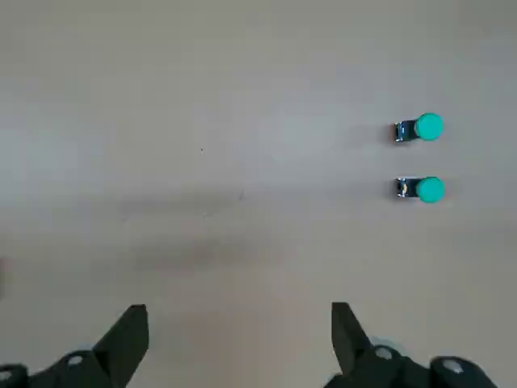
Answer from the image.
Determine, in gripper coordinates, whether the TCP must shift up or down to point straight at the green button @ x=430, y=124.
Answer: up
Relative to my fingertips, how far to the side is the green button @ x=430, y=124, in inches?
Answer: 9.5 to the right
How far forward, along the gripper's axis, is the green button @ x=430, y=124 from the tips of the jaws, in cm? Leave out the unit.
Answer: 28.7
